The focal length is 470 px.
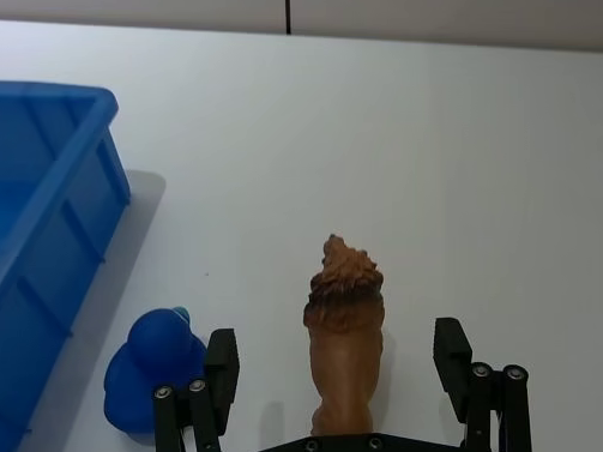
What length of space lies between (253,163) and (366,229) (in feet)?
0.32

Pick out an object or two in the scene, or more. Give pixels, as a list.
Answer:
- brown doll (347, 319)

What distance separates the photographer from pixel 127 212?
1.004 ft

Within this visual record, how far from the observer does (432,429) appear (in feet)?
0.71

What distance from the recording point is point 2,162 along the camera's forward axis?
12.05 inches

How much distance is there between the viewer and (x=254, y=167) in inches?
13.19

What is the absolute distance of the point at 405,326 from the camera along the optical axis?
0.25 meters

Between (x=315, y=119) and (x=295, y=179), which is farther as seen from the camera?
(x=315, y=119)

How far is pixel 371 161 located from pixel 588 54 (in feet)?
0.88

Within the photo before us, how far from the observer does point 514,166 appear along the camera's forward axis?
13.12 inches

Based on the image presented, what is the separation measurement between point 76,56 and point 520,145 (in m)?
0.39

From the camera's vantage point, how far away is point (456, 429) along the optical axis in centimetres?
21.6

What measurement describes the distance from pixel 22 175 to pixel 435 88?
320mm

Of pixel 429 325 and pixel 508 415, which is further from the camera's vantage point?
pixel 429 325

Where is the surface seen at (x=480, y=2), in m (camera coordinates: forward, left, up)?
(0.421, -0.164, 0.205)

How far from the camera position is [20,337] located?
0.679ft

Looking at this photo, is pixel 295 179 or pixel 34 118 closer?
pixel 34 118

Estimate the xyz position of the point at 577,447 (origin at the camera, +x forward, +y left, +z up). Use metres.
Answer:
(0.209, -0.125, -0.101)
